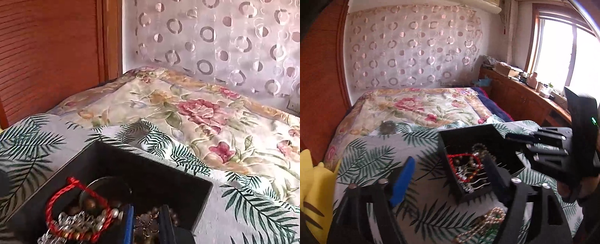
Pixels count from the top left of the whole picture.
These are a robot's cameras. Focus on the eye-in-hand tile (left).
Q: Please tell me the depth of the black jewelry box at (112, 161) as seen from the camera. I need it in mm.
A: 218 mm
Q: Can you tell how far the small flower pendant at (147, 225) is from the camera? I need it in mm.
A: 177 mm
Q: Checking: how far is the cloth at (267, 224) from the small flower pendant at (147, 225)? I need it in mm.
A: 138 mm
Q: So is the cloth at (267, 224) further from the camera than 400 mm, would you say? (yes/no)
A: no
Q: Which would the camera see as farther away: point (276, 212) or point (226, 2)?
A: point (226, 2)
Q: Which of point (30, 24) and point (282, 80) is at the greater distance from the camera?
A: point (282, 80)
